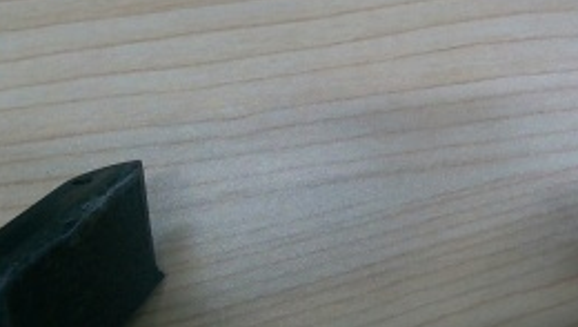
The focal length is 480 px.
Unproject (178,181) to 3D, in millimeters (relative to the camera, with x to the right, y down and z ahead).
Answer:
(-25, 4, 116)

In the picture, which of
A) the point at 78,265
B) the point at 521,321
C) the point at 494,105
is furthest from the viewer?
the point at 494,105

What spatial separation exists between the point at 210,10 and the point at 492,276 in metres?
0.100

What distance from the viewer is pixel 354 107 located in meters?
0.121

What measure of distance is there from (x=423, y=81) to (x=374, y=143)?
22 millimetres

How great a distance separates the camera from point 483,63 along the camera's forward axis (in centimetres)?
12.4

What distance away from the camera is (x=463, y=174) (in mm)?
112

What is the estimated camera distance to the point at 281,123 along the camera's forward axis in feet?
0.395

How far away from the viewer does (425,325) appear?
0.327 feet

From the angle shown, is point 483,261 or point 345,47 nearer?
point 483,261

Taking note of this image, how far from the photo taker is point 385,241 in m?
0.107

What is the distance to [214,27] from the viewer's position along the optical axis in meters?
0.132

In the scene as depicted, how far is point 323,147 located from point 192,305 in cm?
4.6

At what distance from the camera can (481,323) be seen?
0.099m

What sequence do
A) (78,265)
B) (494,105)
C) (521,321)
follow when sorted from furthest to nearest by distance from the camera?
1. (494,105)
2. (521,321)
3. (78,265)

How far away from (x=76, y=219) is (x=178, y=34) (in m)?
0.075

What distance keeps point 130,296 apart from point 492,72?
10.1cm

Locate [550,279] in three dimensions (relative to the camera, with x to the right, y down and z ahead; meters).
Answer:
(0.058, 0.026, 0.102)

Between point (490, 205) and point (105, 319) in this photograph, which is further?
point (490, 205)

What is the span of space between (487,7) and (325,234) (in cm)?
8.0

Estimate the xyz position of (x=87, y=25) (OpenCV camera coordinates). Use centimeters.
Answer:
(-5.3, -3.7, 13.4)

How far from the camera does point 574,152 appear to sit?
0.113 metres

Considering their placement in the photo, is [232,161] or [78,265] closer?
[78,265]
